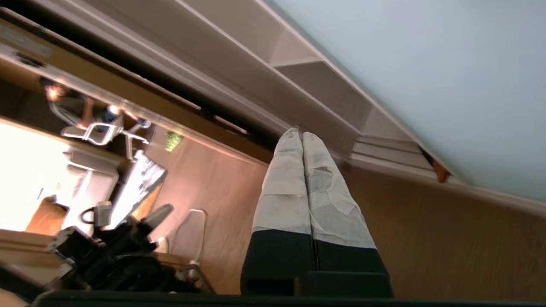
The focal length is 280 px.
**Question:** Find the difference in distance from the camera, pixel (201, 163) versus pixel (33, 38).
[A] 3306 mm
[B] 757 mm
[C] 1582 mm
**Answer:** [C] 1582 mm

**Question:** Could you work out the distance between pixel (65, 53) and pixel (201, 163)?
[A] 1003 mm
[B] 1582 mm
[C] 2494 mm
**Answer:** [B] 1582 mm

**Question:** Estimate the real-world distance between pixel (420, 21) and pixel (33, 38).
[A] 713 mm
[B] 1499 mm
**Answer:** [A] 713 mm

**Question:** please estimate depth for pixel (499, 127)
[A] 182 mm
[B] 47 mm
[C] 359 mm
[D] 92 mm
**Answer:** [C] 359 mm

